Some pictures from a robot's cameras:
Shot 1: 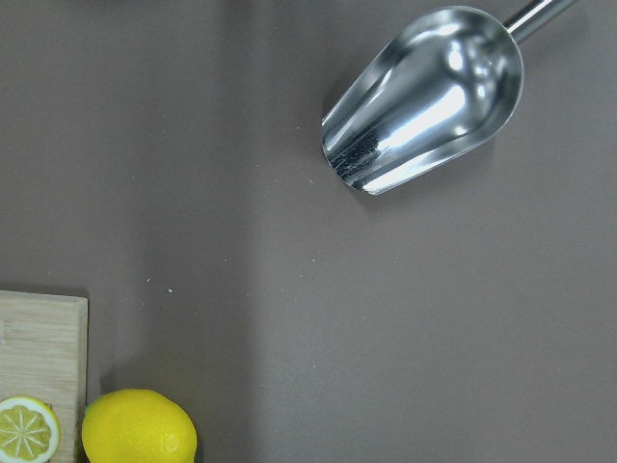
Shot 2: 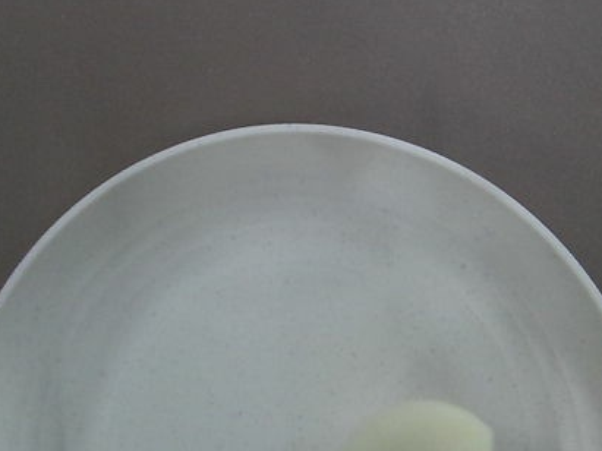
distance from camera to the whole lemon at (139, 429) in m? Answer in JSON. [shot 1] {"answer_m": 0.318}
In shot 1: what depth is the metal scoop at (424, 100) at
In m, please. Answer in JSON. {"answer_m": 0.322}
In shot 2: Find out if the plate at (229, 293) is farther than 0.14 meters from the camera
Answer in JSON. {"answer": true}
